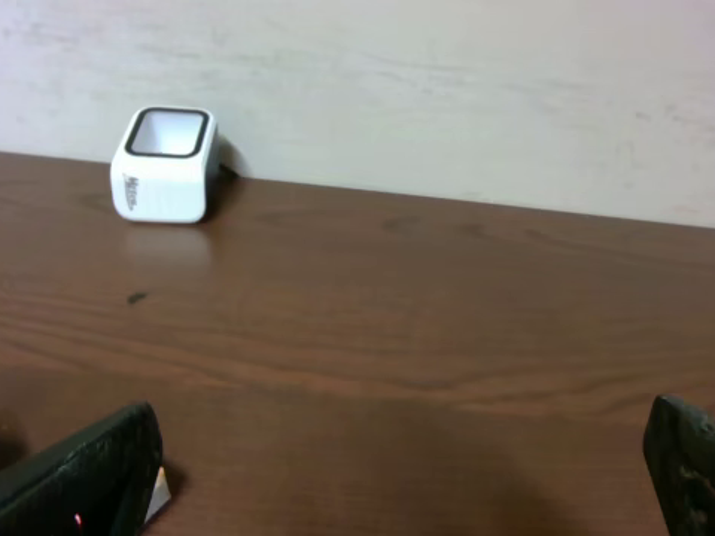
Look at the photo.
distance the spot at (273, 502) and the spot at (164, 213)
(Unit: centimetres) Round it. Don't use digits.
thirty-three centimetres
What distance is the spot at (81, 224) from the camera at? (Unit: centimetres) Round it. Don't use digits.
forty-nine centimetres
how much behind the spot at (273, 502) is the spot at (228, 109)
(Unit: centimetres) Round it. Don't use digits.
thirty-three centimetres
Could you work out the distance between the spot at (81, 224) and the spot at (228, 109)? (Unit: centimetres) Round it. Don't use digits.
twenty-one centimetres
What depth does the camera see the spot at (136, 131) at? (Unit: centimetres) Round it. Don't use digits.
fifty-one centimetres
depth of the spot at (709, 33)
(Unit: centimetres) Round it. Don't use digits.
forty-nine centimetres
